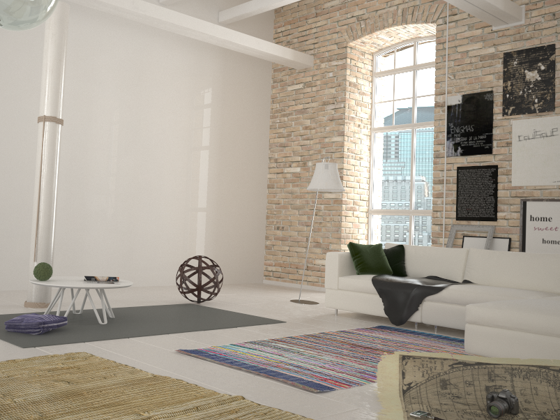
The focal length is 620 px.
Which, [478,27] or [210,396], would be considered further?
[478,27]

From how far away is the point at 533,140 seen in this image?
24.8 feet

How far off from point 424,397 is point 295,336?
6.11ft

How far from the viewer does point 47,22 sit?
19.8ft

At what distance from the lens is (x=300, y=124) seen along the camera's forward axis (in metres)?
10.0

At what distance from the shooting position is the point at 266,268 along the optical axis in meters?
10.4

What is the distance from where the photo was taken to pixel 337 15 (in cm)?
963

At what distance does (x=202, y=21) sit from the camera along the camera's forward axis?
8.23 metres

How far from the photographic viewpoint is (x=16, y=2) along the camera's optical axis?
3106mm

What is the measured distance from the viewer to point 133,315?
5.78m

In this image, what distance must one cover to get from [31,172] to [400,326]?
4.64 metres

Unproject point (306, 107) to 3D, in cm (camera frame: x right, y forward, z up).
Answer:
(41, 996, 164)

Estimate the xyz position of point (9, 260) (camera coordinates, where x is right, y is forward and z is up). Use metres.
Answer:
(-3.26, 7.20, -0.62)

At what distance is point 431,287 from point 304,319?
1.25m

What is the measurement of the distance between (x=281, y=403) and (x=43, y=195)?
3.79m

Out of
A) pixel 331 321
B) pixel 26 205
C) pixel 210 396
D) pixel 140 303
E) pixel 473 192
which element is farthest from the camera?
pixel 473 192

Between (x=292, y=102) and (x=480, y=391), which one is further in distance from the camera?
(x=292, y=102)

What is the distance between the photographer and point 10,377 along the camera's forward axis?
3257mm

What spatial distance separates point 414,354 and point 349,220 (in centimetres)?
584

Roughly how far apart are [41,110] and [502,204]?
17.8ft

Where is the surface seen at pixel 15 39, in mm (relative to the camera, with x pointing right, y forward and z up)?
(-3221, 7206, 2085)

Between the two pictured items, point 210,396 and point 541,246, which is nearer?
point 210,396

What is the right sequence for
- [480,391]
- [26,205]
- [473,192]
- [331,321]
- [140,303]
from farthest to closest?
[473,192] > [26,205] > [140,303] > [331,321] > [480,391]
